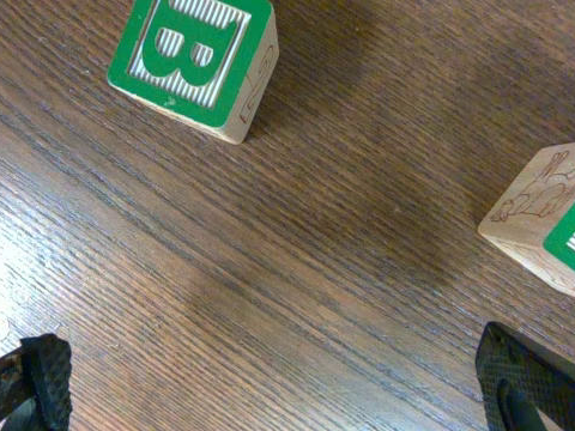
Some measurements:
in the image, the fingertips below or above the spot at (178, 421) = above
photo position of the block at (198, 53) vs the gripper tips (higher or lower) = higher
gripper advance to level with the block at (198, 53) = 23 millimetres
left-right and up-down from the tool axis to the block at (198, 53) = left: 13 millimetres, up: 67 millimetres
